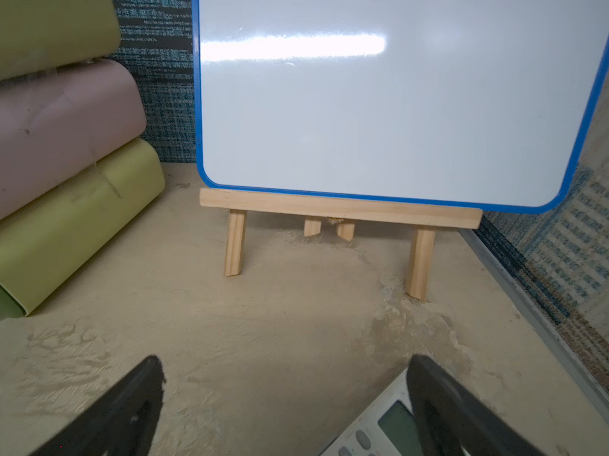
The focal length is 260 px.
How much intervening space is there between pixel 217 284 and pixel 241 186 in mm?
97

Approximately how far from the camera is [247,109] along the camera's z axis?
8.02 inches

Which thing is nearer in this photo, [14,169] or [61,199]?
[14,169]

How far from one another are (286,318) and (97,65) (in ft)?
0.928

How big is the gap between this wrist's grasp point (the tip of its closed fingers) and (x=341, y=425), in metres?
0.114

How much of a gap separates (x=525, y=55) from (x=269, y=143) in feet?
0.632

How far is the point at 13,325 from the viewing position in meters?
0.200

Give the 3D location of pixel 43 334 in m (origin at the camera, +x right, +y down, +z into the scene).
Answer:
(-0.216, 0.082, 0.198)

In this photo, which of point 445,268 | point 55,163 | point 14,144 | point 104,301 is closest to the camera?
point 14,144

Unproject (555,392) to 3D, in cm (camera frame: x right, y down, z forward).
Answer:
(18.9, 11.6, 20.8)

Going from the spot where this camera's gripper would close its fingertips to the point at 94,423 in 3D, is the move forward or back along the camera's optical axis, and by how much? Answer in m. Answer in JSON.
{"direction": "back", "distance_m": 0.034}

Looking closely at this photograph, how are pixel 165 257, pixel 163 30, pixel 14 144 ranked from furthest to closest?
1. pixel 163 30
2. pixel 165 257
3. pixel 14 144

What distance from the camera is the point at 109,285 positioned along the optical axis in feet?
0.780

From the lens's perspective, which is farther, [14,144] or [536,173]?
[536,173]

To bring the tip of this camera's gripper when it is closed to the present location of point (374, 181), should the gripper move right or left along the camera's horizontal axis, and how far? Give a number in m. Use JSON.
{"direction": "right", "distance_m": 0.064}

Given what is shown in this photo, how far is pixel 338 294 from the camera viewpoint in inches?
10.03

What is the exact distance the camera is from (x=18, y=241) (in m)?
0.179

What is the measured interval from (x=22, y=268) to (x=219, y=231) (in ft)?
0.557

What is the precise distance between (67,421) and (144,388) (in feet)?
0.492

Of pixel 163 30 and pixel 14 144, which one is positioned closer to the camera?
pixel 14 144

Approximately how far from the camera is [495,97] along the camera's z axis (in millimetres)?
200

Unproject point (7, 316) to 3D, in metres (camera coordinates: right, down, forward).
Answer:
(-0.245, 0.068, 0.194)

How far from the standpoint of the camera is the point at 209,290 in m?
0.244

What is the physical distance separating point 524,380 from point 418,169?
0.173 metres

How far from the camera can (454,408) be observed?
0.075m

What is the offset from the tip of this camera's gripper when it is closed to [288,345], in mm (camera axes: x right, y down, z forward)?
(-7, 41, 117)

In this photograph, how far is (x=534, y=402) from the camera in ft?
0.661
